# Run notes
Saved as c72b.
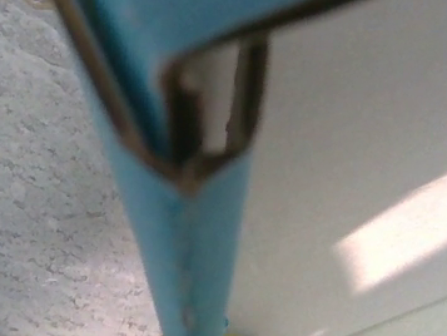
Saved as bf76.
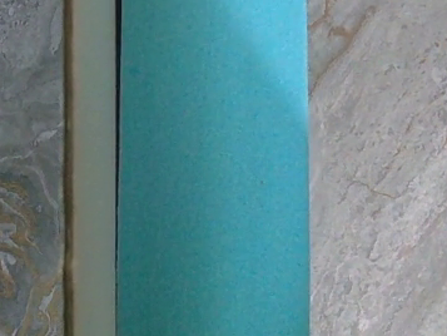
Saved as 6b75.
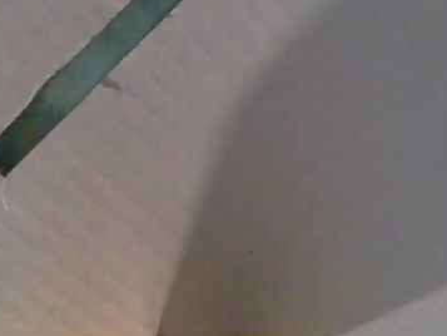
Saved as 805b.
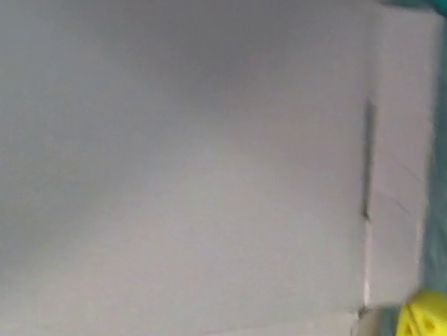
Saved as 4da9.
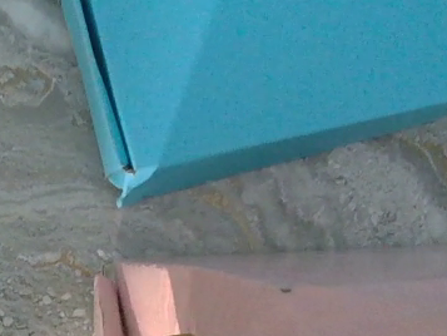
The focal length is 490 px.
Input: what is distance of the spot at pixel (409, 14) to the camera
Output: About 21.7 centimeters.
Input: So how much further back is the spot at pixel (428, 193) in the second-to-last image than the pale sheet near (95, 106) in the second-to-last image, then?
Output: Depth difference is 10.5 centimeters.
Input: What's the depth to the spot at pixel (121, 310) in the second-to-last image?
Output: About 21.4 centimeters.
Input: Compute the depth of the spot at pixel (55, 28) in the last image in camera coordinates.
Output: Roughly 19.0 centimeters from the viewpoint.
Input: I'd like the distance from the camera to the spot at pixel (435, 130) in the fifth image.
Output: Maybe 25.1 centimeters.
